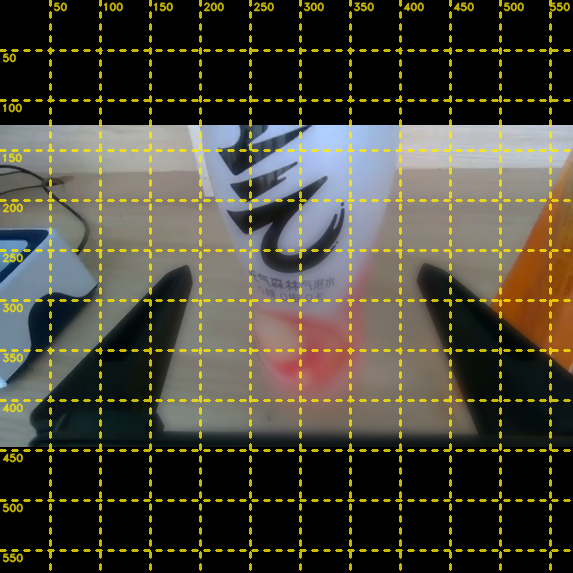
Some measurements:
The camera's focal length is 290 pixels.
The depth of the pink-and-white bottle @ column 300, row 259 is 95 mm.
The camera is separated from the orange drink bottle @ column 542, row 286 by 115 mm.
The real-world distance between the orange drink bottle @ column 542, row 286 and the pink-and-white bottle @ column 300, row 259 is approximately 99 mm.
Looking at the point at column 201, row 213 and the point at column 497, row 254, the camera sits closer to the point at column 497, row 254.
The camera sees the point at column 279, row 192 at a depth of 79 mm.
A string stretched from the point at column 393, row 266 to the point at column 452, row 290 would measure 182 mm.
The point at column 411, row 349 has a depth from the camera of 206 mm.
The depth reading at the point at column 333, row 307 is 114 mm.
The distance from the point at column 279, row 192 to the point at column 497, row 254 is 287 mm.
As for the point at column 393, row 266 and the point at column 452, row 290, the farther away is the point at column 393, row 266.
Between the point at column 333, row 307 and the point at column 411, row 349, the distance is 121 mm.
